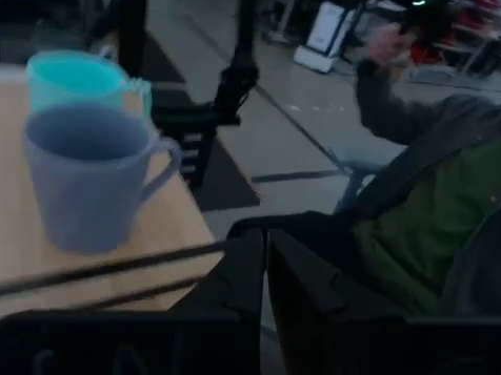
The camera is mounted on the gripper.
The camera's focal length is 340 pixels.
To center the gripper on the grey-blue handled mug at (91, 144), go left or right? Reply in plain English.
To bring the tool in line with the grey-blue handled mug at (91, 144), nudge it left.
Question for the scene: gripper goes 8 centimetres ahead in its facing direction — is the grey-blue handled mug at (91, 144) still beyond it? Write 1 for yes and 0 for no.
1
